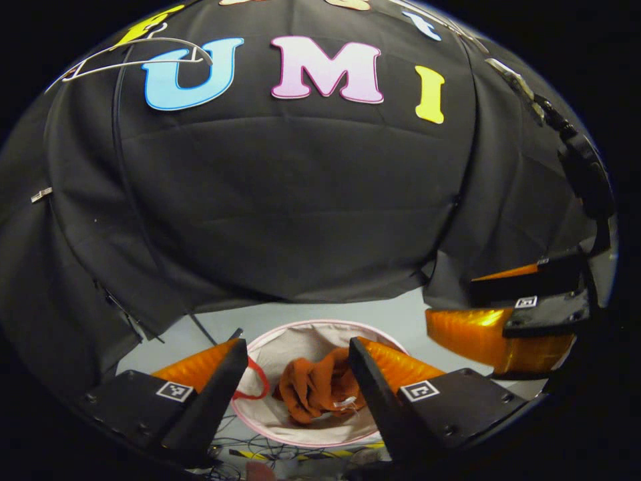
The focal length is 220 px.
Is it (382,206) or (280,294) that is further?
(280,294)

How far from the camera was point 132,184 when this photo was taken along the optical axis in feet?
1.458

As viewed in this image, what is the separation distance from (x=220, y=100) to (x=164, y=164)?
257 millimetres

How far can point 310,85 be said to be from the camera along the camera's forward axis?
0.436 metres

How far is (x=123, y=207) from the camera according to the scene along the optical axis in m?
0.492

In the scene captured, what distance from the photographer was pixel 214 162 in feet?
1.627

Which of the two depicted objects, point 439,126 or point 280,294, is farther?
point 280,294

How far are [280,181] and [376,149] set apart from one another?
0.319 metres

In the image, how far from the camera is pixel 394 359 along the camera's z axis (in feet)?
0.380

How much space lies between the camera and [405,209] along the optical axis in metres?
0.749

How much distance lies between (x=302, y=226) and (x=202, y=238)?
1.094 feet

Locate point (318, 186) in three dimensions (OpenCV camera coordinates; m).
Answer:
(-0.003, -0.182, 0.621)

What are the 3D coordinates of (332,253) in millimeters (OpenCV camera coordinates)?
(47, 55, 793)

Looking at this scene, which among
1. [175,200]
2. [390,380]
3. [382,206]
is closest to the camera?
[390,380]

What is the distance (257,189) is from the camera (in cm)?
57.6

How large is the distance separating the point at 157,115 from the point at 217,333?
93.7 cm

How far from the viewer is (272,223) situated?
0.653m
